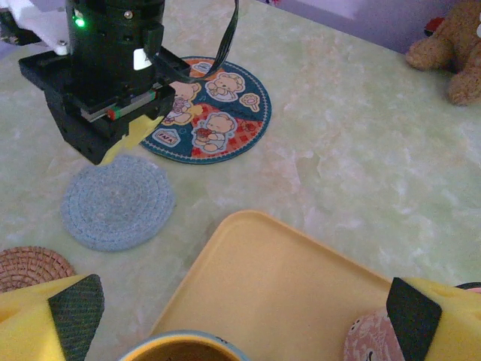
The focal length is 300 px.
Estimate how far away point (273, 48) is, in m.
0.445
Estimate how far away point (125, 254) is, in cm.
27.1
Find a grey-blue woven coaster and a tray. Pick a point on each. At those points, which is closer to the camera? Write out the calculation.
Grey-blue woven coaster: pixel (117, 204), depth ≈ 29.0 cm
Tray: pixel (266, 289), depth ≈ 26.2 cm
Compare the depths: 26.2 < 29.0
Answer: tray
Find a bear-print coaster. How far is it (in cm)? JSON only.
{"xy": [219, 116], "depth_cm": 36.4}
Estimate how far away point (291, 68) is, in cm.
42.4
